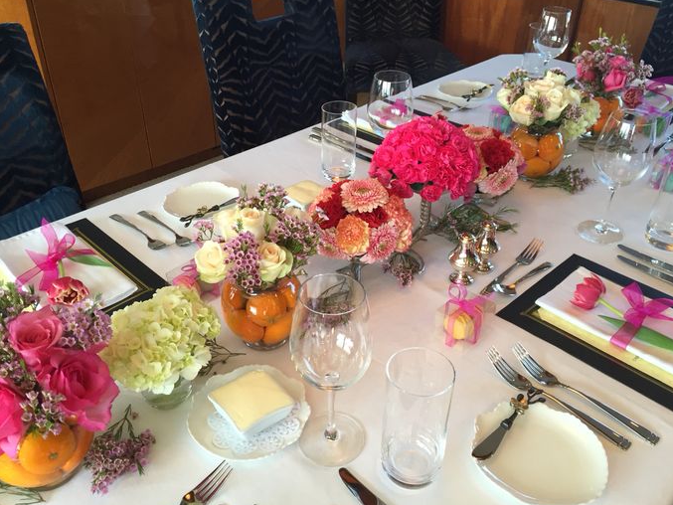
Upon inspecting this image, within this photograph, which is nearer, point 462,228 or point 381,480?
point 381,480

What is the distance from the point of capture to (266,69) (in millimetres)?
1863

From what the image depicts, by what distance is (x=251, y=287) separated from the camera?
86cm

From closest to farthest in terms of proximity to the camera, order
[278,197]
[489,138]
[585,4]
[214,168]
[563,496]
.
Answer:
1. [563,496]
2. [278,197]
3. [489,138]
4. [214,168]
5. [585,4]

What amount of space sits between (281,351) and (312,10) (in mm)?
1358

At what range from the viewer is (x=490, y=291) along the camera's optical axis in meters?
1.07

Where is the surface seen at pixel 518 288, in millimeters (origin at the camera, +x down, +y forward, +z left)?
(66, 1082, -330)

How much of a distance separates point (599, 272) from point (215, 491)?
79 centimetres

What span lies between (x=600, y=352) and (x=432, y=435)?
357 mm

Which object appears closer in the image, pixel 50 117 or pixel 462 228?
pixel 462 228

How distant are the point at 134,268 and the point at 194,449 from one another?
44cm

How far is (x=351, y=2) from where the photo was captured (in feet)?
10.1

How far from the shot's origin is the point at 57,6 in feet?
7.77

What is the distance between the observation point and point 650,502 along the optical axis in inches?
28.7

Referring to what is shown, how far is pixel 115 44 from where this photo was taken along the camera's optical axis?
103 inches

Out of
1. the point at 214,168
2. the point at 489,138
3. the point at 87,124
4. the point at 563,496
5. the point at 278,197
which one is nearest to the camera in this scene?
the point at 563,496

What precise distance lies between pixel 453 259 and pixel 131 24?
2.16 m

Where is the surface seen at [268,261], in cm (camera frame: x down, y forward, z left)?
(1, 83, 9)

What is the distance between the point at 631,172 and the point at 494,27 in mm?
2471

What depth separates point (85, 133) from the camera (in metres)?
2.71

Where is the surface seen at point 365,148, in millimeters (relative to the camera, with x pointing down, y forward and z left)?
(-267, 1528, -74)

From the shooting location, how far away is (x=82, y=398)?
0.66 m
